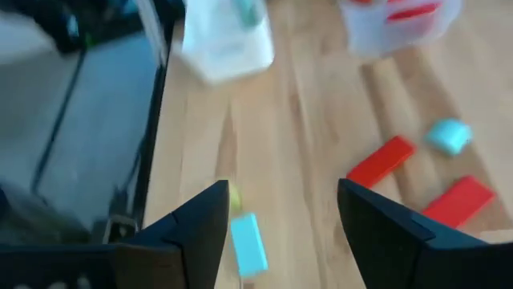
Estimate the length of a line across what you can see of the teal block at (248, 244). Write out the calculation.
Real size ≈ 3.1 cm
Edge pixels: (234, 248), (262, 241)
Apparent size = √((262 - 234)² + (248 - 241)²) = 29 px
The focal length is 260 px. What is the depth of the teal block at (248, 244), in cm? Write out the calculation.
Depth = focal length × real size / apparent size = 260 × 3.1 / 29 = 27.8 cm
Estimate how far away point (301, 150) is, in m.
0.33
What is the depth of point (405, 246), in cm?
6.3
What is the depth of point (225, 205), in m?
0.10
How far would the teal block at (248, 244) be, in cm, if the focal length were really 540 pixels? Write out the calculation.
Depth = focal length × real size / apparent size = 540 × 3.1 / 29 = 57.7 cm
